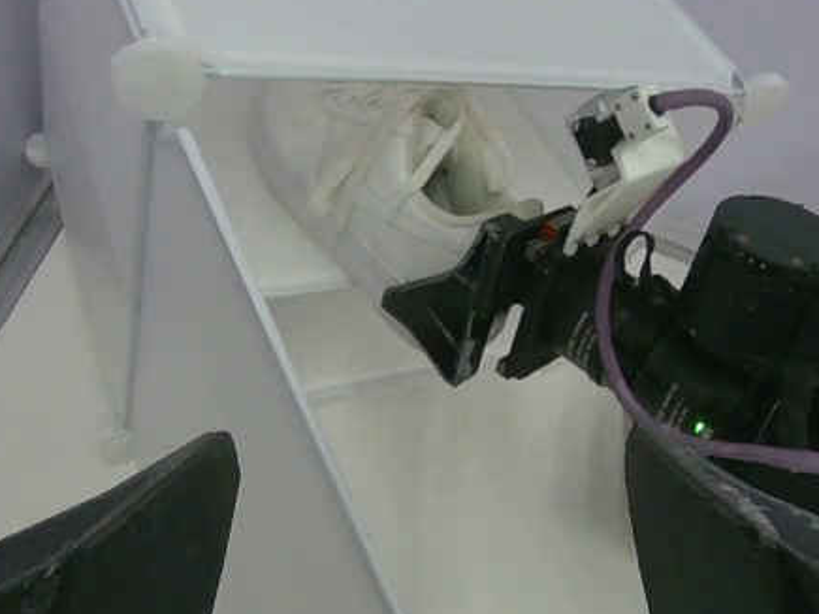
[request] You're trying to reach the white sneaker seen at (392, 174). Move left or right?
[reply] left
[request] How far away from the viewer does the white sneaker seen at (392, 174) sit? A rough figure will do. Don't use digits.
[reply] forty-three centimetres
